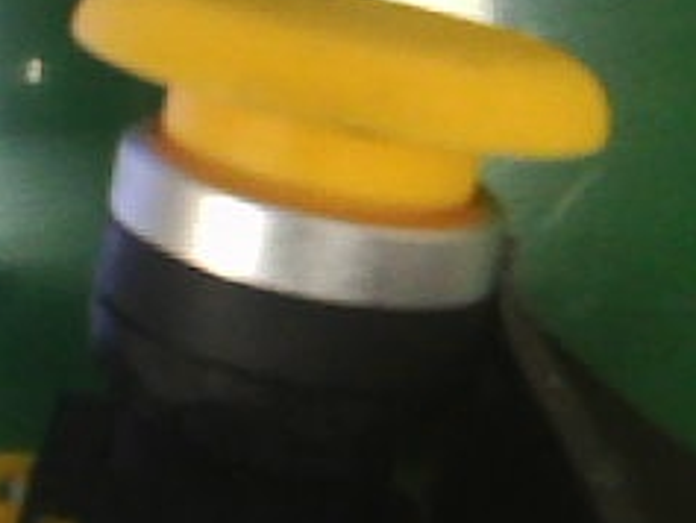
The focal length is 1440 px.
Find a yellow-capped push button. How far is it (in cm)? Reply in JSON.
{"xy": [324, 101], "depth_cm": 9.9}
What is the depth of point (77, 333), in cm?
14.1
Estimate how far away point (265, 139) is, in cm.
10.3
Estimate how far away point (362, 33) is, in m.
0.100
